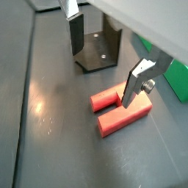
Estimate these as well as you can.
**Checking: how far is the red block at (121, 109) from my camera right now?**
0.206 metres

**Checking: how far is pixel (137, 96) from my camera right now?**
0.218 metres

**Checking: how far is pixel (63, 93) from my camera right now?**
0.258 metres

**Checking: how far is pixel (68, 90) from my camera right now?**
0.261 metres

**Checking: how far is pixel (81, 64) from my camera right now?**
0.263 metres

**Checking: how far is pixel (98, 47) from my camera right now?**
0.319 metres

